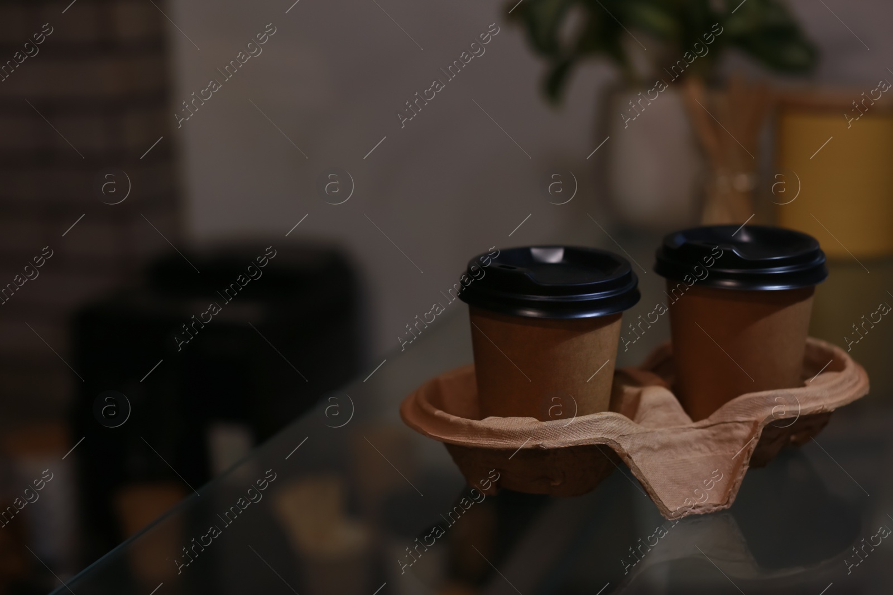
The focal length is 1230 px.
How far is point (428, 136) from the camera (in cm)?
114.6
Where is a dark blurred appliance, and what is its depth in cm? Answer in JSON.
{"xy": [205, 364], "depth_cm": 117.6}
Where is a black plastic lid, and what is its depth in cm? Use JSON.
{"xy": [552, 282], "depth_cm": 54.2}
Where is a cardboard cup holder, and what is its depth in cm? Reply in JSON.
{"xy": [636, 434], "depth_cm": 55.5}
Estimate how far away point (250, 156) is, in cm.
125.8
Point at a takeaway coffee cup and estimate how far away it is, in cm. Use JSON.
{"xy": [739, 310], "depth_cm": 58.3}
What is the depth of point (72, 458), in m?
1.246
